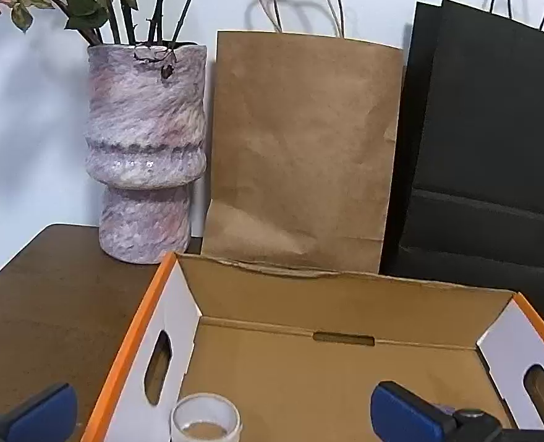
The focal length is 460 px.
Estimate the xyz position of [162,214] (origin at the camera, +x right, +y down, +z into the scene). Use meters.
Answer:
(-0.118, -0.008, 0.491)

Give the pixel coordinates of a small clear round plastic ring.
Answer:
(206, 429)

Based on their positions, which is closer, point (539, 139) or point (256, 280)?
point (256, 280)

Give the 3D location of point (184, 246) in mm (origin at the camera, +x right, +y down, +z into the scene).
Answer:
(-101, 29, 529)

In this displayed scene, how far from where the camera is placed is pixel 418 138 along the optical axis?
45.4 cm

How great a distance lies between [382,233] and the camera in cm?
51.5

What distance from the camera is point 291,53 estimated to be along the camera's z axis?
47.6cm

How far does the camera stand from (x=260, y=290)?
0.399 m

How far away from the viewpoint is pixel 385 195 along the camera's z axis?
0.505 metres

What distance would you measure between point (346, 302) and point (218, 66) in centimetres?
29.2

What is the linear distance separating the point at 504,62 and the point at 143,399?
1.479 feet

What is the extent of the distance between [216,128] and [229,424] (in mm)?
338

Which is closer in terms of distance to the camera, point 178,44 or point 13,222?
point 178,44

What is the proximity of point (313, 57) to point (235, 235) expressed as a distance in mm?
219

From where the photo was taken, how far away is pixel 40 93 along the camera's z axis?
543 mm

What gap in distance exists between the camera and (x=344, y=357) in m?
0.391

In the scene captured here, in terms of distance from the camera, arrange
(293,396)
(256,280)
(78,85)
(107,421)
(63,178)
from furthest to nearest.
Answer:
(63,178) > (78,85) > (256,280) > (293,396) > (107,421)

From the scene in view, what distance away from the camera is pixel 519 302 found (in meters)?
0.386
